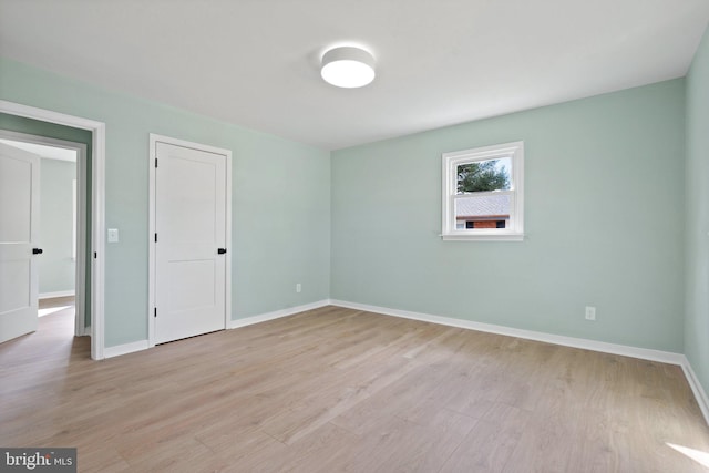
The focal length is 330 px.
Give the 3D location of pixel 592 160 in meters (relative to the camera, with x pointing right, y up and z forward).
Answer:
(2.34, 0.75, 3.30)

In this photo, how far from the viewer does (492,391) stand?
2455 mm

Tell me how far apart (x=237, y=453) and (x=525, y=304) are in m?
3.18

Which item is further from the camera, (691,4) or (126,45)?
(126,45)

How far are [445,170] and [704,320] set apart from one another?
8.97ft

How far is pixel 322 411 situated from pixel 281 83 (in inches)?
106

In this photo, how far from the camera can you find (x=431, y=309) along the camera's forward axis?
4.41 meters

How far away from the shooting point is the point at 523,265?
12.1 feet

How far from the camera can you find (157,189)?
11.4 feet

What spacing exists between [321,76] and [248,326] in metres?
3.03

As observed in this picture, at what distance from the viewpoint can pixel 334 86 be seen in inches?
121

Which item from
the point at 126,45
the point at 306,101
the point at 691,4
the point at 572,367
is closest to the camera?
the point at 691,4

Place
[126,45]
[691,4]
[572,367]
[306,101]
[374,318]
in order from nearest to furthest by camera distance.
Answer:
1. [691,4]
2. [126,45]
3. [572,367]
4. [306,101]
5. [374,318]

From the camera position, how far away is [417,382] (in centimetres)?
262

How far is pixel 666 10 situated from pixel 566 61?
24.7 inches

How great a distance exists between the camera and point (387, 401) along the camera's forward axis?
2.31m

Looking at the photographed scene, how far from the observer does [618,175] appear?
316 centimetres

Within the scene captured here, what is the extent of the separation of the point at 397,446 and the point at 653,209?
3.06 meters

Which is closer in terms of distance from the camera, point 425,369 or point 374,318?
point 425,369

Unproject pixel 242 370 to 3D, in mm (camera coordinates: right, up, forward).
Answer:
(-952, -1135, 2834)

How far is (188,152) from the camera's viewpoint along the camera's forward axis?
3.71m

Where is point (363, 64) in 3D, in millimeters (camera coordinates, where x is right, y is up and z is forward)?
(70, 1279, 2494)
